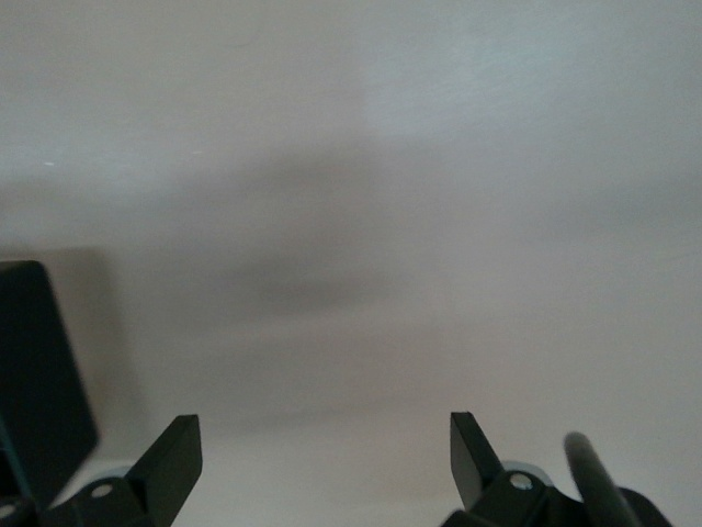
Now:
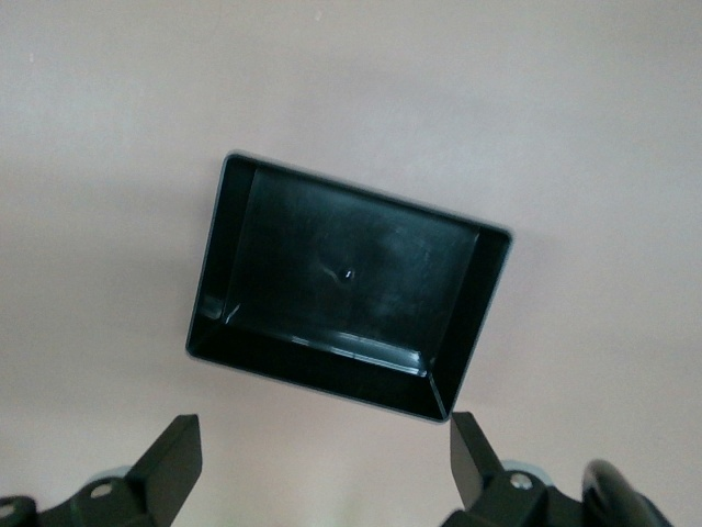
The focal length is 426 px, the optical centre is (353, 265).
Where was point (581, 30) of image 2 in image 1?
out of view
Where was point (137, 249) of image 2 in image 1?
[262, 357]
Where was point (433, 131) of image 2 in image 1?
[639, 44]
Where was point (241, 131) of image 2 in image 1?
[344, 158]
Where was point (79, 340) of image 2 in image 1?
[234, 477]
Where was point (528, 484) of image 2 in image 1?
on the gripper
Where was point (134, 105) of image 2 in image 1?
[191, 180]
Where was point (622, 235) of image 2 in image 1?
out of view
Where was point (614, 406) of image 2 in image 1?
out of view
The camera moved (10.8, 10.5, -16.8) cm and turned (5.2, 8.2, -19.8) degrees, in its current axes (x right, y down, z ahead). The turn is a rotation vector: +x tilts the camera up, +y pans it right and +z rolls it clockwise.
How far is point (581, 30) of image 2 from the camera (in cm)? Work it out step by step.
Match in image 1: out of view, so can't triangulate
Estimated depth ≈ 49.8 cm
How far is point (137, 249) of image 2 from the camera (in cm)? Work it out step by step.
Match in image 1: (262, 357)
Lens distortion: small
Without the rotation = (262, 357) rotated by (-5.2, -8.2, 19.8) degrees = (159, 353)
Shift in y = 353 − 249 = 104 px
Pixels from centre = 353 − 265 = 88 px
Depth = (focal length × move down − pixels from centre × move ahead) ÷ shift = (426 × 10.5 − 88 × (-16.8)) ÷ 104 = (4473 − (-1478.4)) ÷ 104 = 5951.4 ÷ 104 = 57.2 cm
